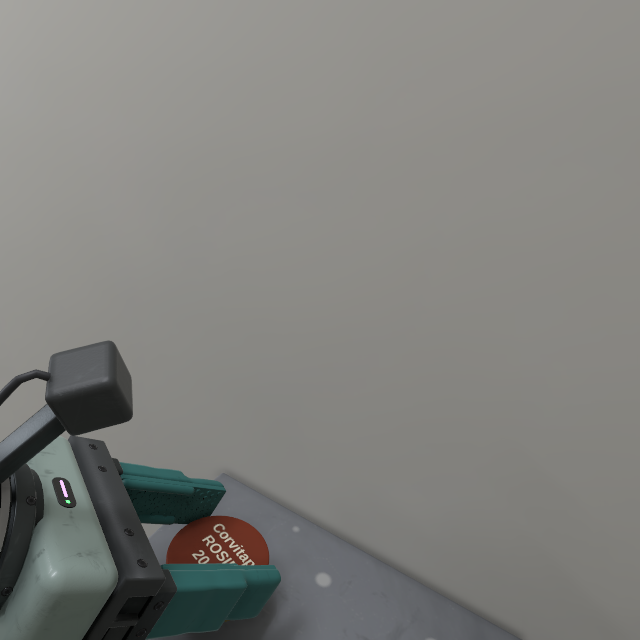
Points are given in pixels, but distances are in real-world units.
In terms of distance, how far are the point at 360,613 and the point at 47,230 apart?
382 millimetres

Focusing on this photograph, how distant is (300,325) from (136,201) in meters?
0.155

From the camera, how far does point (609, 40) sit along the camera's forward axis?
0.226m

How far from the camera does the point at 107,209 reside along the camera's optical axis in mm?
403

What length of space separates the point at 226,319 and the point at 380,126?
173 mm

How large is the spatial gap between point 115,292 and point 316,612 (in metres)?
0.281

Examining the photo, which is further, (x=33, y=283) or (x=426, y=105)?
(x=33, y=283)

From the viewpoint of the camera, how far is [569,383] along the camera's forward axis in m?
0.280

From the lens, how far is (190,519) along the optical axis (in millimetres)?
329

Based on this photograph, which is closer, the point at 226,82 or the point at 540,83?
the point at 540,83

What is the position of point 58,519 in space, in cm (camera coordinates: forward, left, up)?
(21.4, 10.6, -8.1)

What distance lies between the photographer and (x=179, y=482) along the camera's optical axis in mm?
313

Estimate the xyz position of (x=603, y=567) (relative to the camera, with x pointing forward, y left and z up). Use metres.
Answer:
(0.304, -0.163, -0.142)

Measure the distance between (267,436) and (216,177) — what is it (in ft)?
0.625

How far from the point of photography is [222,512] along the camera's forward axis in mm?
397

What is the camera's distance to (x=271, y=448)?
401mm

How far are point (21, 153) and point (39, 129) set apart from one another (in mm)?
34

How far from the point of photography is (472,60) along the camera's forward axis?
0.831 feet

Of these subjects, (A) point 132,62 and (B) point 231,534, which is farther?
(A) point 132,62

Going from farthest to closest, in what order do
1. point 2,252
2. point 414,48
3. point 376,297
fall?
point 2,252 → point 376,297 → point 414,48

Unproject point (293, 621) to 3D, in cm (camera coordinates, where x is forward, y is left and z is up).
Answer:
(33.0, 1.7, -18.8)

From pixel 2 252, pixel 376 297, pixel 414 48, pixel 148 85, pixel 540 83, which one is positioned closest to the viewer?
pixel 540 83

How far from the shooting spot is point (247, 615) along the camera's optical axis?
0.922ft
